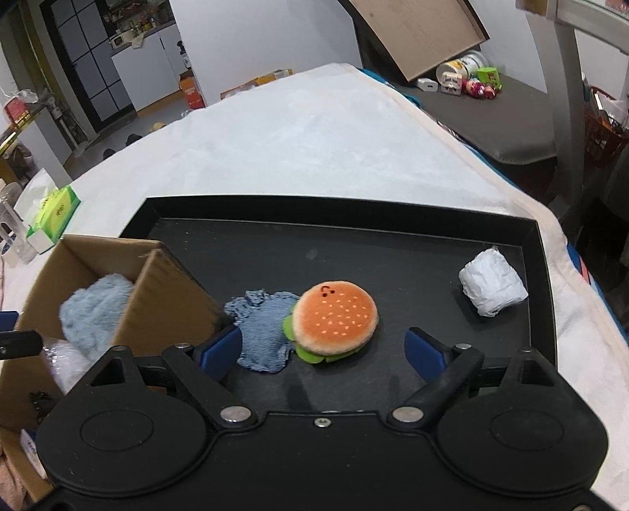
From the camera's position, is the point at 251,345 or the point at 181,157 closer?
the point at 251,345

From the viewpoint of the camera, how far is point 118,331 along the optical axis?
0.398 feet

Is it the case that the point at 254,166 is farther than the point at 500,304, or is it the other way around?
the point at 254,166

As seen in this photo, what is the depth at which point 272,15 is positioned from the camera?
3.503 ft

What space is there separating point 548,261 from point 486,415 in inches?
8.71

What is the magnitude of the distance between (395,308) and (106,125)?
3673 millimetres

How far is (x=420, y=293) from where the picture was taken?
216 mm

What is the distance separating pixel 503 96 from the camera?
488 mm

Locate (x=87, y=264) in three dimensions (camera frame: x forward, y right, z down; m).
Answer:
(0.210, -0.222, 0.005)

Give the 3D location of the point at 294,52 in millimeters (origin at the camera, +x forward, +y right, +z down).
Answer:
(1252, -151, -1077)

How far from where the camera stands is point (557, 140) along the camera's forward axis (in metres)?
0.32

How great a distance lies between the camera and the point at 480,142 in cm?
36.5

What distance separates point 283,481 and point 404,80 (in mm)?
659

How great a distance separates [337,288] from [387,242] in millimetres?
78

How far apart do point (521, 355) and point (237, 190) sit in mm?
342

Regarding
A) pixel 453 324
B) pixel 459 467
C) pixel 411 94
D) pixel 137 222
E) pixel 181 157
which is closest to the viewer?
pixel 459 467

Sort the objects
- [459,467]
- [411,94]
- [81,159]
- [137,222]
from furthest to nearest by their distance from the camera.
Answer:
[81,159] → [411,94] → [137,222] → [459,467]

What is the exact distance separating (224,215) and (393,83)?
18.93 inches

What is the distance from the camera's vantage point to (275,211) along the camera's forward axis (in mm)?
274

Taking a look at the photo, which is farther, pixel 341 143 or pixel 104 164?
pixel 104 164

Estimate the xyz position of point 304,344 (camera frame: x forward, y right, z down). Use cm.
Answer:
(17.6, -1.1, 5.3)

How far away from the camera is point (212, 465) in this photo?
0.04 meters

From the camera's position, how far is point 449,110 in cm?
45.0
